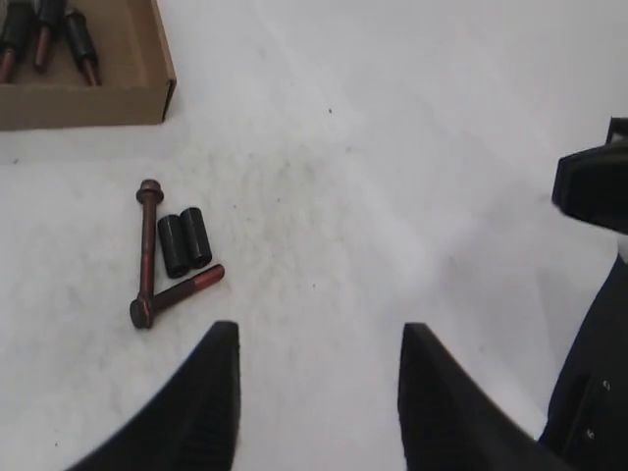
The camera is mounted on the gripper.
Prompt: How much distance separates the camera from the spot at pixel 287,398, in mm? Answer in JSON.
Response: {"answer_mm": 307}

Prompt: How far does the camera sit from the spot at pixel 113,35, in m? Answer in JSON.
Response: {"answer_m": 0.366}

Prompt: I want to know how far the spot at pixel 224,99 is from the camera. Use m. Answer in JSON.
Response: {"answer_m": 0.389}

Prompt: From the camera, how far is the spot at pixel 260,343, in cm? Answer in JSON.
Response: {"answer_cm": 31.3}

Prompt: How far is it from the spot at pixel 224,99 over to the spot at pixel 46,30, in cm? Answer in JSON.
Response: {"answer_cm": 12.8}

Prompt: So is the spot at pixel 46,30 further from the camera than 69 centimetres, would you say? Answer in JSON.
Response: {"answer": false}

